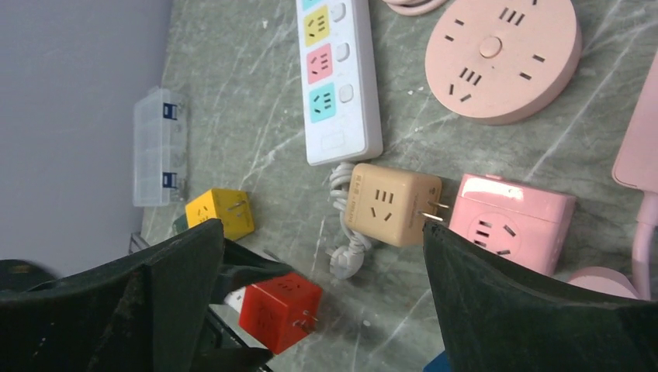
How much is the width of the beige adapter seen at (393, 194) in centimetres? roughly 7.0 cm
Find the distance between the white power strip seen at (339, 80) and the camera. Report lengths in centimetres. roughly 32.6 cm
